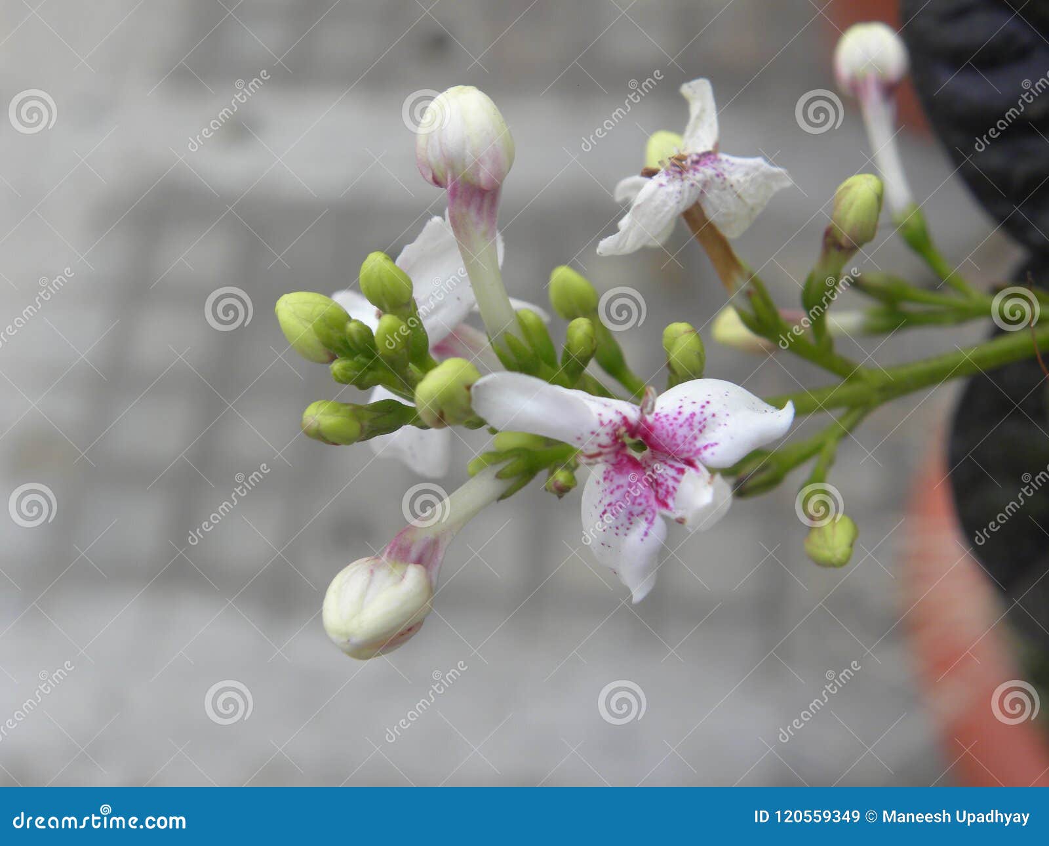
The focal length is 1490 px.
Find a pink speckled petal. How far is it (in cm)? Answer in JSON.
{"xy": [552, 412], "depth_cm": 10.9}
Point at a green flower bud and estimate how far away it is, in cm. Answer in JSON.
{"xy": [313, 325], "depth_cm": 11.9}
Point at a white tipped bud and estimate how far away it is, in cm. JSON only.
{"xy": [376, 606], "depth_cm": 11.4}
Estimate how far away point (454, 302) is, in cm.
12.4
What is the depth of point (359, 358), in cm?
11.9
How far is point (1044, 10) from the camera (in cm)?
15.2
